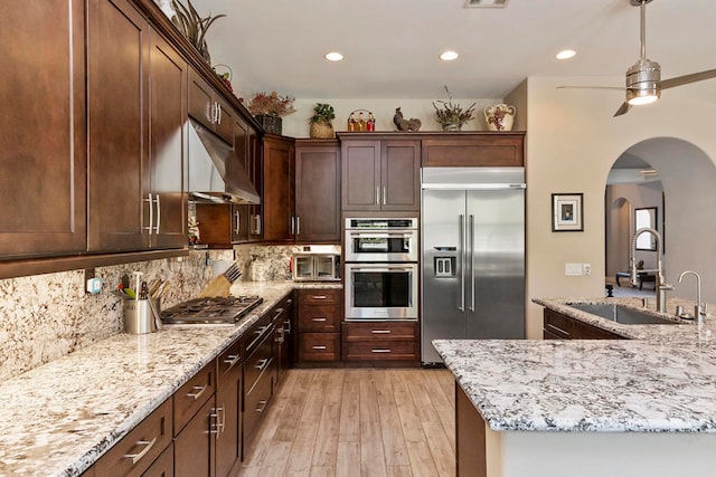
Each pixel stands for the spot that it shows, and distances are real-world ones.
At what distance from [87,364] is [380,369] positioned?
319 centimetres

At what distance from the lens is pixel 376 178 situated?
4445mm

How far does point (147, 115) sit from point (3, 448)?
1323 millimetres

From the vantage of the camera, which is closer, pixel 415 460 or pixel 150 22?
pixel 150 22

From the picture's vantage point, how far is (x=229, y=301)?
304 cm

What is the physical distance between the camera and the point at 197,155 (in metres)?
2.34

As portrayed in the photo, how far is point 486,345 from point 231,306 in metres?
1.69

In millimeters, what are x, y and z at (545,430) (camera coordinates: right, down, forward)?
(501, 515, 1132)

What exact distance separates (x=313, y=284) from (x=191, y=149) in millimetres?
2490

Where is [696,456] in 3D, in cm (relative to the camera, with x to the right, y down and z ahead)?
(98, 63, 122)

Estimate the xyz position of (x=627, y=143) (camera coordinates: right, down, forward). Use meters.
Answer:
(2.74, -0.97, 4.31)

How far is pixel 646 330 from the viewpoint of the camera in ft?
7.17

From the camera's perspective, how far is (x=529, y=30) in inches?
126

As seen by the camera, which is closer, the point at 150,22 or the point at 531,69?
the point at 150,22

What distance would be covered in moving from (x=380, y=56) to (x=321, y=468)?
3207mm

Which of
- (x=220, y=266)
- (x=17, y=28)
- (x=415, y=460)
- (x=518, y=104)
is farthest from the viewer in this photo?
(x=518, y=104)

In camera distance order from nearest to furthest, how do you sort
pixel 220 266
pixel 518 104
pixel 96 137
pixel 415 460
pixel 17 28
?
pixel 17 28 → pixel 96 137 → pixel 415 460 → pixel 220 266 → pixel 518 104

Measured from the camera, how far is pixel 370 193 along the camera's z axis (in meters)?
4.45

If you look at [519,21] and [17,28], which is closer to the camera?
[17,28]

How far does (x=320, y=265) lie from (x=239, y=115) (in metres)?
1.85

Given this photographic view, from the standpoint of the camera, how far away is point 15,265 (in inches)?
42.3

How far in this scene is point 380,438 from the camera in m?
2.94

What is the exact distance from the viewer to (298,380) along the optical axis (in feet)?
13.5
